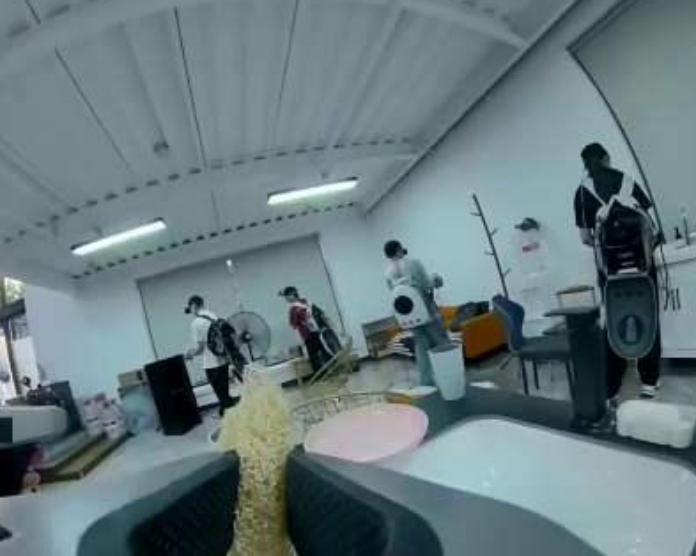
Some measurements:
<question>How much distance separates the camera from the plate at [365, 431]? In metres, please.</question>
<answer>Roughly 0.53 meters.</answer>
<question>camera to point [254, 160] longer than camera to point [149, 158]?</question>
<answer>Yes.</answer>
<question>which one closer to camera, point [429, 105] or point [84, 209]?</question>
<answer>Point [84, 209].</answer>
<question>From where this photo was taken, how far away is point [452, 321]? In metres, please.</question>
<answer>Roughly 3.44 meters.</answer>
<question>Which has more distance from the camera: point [77, 250] or point [238, 209]?</question>
<answer>Point [238, 209].</answer>
